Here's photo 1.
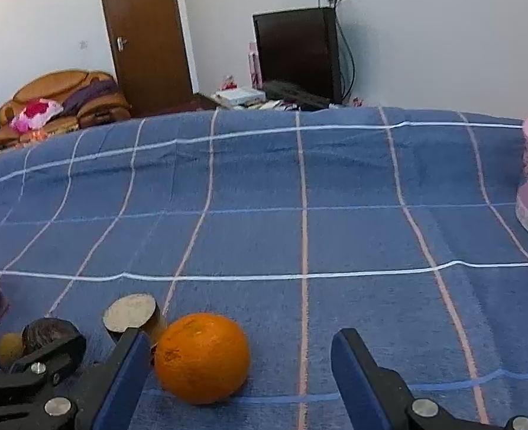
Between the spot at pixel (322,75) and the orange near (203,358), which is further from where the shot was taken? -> The spot at pixel (322,75).
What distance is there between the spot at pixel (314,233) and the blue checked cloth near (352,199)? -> 6.1cm.
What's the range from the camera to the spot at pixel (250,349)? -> 18.7cm.
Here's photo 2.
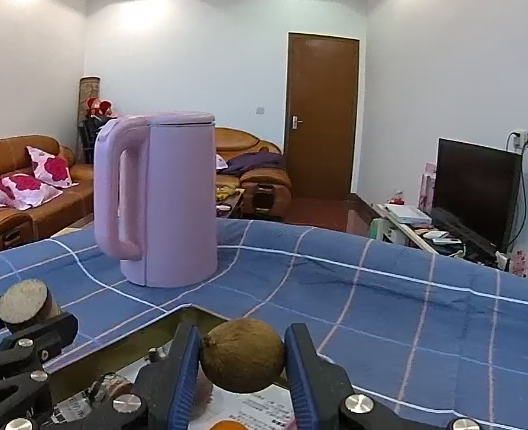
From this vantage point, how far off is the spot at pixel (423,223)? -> 198.1cm.
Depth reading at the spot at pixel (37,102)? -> 312.9cm.
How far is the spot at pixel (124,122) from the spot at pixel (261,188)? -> 297.9cm.
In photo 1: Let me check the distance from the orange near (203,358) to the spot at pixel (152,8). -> 439.3cm.
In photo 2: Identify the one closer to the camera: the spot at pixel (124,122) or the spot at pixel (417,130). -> The spot at pixel (124,122).
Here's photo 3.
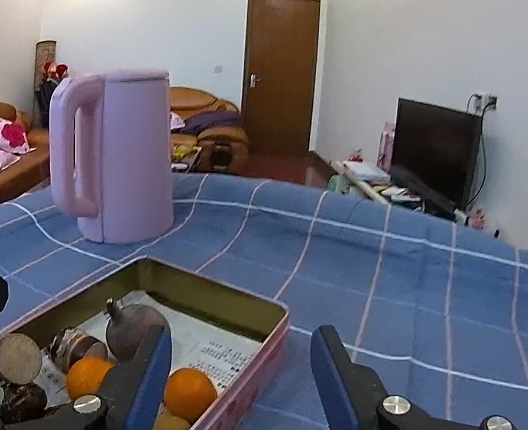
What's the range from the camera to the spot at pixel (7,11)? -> 269.2cm.
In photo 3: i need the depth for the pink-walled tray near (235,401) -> 18.7cm.
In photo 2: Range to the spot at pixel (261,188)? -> 333.2cm.
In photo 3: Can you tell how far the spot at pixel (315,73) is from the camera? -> 415.5cm.
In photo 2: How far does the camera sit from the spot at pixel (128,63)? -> 400.5cm.
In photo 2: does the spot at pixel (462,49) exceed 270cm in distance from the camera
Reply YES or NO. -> NO.
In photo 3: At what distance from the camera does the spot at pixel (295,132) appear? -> 437.5cm.
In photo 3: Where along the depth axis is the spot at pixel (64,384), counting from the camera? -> 21.0cm.
